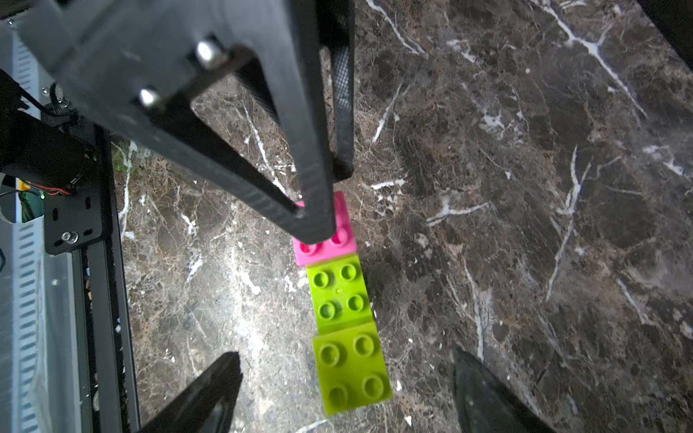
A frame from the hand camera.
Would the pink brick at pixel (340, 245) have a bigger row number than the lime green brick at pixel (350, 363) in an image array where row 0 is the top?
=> no
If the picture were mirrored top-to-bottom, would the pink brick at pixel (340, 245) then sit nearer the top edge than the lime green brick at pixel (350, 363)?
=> no
